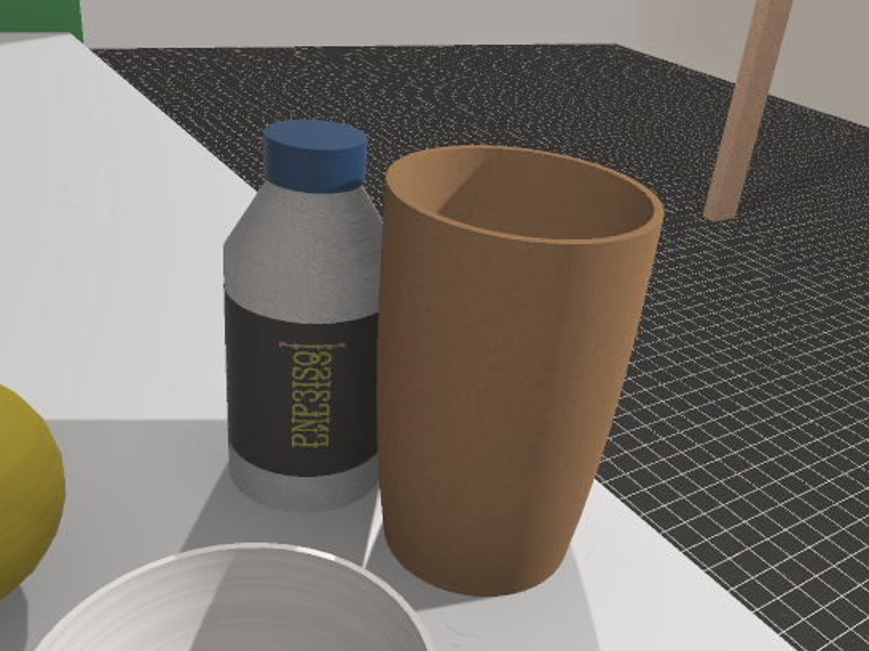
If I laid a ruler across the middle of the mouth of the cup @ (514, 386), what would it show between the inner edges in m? about 0.071 meters
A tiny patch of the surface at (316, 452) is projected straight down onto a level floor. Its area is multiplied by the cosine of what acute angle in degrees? about 90 degrees
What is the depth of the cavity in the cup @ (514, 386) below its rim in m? about 0.118 meters
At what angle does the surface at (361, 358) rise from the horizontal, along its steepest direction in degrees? about 90 degrees
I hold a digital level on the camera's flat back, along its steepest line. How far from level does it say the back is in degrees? about 62 degrees
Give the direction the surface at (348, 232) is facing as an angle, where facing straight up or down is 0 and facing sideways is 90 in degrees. about 59 degrees
